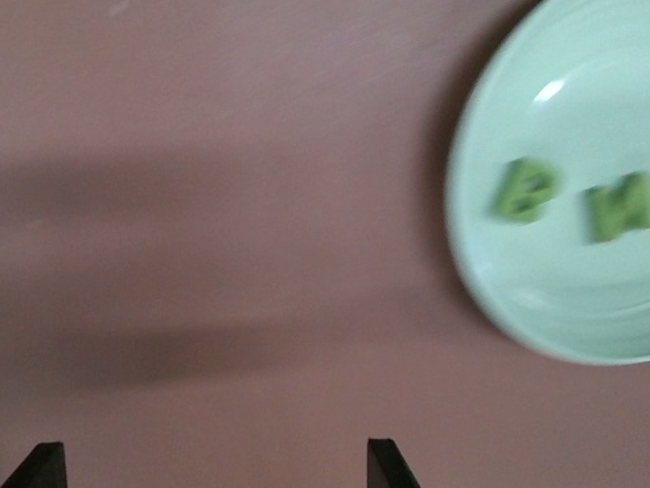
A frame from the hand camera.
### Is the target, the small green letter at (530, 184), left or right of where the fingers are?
Right

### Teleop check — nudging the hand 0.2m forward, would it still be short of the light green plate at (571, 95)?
No

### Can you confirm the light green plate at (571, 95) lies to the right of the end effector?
Yes

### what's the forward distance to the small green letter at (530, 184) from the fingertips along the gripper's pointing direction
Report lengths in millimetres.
99mm

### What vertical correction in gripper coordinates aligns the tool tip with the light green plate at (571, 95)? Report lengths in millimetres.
Up by 130mm

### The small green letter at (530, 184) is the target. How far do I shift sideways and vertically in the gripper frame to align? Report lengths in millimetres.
Right by 152mm / up by 88mm

